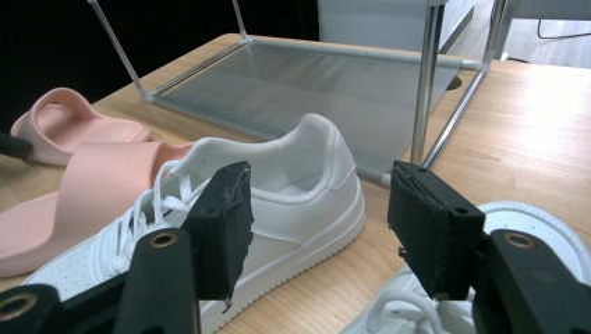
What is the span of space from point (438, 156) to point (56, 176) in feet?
1.601

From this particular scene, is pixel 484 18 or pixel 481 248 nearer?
pixel 481 248

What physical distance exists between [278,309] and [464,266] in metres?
0.184

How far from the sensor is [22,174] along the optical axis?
43.3 cm

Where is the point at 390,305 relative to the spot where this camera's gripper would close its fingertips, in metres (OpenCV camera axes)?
(0.031, 0.051, 0.013)

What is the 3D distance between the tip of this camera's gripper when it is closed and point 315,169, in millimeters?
148

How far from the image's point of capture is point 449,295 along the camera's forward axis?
7.5 cm

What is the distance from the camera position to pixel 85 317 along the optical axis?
0.060 metres

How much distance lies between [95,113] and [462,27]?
7.226 feet

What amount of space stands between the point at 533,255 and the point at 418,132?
0.186 meters

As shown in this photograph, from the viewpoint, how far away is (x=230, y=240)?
0.247ft

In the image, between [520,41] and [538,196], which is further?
[520,41]

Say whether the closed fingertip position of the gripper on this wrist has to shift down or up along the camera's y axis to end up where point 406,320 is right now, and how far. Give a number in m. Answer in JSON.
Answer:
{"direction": "down", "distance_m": 0.055}

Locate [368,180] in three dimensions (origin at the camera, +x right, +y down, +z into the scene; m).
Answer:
(0.075, 0.014, 0.307)

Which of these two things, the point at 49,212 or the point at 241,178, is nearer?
the point at 241,178

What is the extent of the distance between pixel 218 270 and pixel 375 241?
20.5 centimetres

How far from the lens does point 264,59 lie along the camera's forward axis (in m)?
0.575

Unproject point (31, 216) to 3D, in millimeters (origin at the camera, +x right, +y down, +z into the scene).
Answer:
(-273, 52, 312)

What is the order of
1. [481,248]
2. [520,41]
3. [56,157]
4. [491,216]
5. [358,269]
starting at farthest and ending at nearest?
[520,41]
[56,157]
[358,269]
[491,216]
[481,248]

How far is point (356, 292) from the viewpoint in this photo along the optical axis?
22.6 centimetres

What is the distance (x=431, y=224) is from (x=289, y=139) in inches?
7.33

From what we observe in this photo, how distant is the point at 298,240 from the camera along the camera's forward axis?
0.708ft

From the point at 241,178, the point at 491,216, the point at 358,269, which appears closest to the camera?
the point at 241,178

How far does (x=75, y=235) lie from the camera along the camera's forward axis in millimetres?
277

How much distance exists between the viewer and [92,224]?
10.79 inches

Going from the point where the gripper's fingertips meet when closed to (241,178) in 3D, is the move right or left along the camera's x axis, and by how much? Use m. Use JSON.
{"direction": "left", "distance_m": 0.025}

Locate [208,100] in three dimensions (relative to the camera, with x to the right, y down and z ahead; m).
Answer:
(-0.141, -0.107, 0.493)
